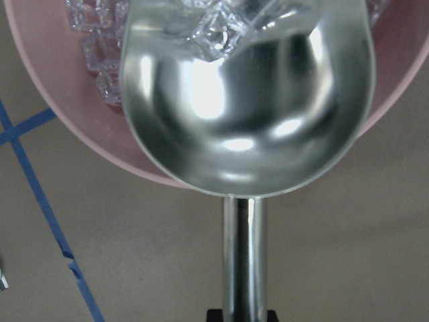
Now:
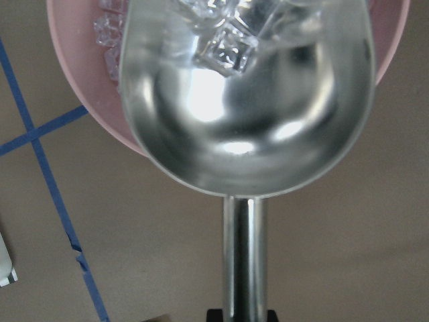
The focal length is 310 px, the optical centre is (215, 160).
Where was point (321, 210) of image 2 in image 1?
[333, 214]
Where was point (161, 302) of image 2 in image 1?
[161, 310]
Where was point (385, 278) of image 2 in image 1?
[402, 285]
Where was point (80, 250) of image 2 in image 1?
[72, 257]
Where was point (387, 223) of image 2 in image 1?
[407, 228]
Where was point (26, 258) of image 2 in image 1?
[15, 265]
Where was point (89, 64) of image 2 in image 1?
[63, 59]
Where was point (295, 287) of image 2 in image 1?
[305, 295]
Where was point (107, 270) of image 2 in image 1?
[102, 278]
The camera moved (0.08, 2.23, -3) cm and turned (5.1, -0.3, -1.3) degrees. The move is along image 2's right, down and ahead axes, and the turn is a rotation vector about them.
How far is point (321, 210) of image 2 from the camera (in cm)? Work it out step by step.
In image 1: (333, 214)
Lens distortion: small
Corrected for the turn = (333, 214) rotated by (-5.1, 0.3, 1.3) degrees = (336, 246)
Disparity in y = 246 - 210 = 36 px
Pixels from centre = 246 - 160 = 86 px
Depth = (focal length * move down - pixels from centre * move ahead) / disparity = (310 * 2.23 - 86 * (-3)) / 36 = (691.3 - (-258)) / 36 = 949.3 / 36 = 26.4 cm
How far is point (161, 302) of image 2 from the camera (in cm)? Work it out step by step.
In image 1: (161, 310)
Lens distortion: small
Corrected for the turn = (161, 310) rotated by (-5.1, 0.3, 1.3) degrees = (156, 344)
Disparity in y = 344 - 302 = 42 px
Pixels from centre = 344 - 160 = 184 px
Depth = (focal length * move down - pixels from centre * move ahead) / disparity = (310 * 2.23 - 184 * (-3)) / 42 = (691.3 - (-552)) / 42 = 1243.3 / 42 = 29.6 cm
